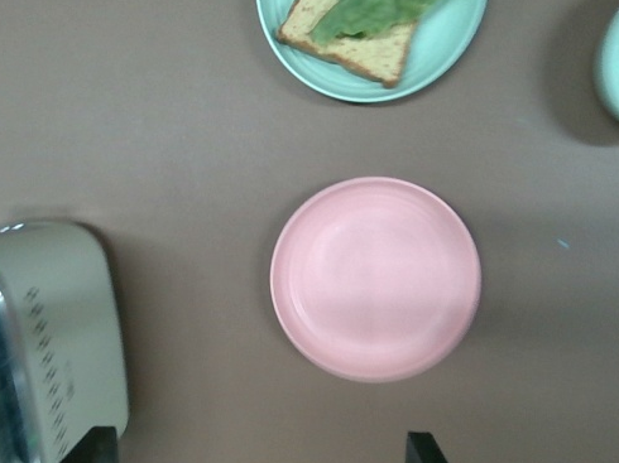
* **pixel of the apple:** Not in frame
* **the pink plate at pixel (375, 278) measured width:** 20.2 cm
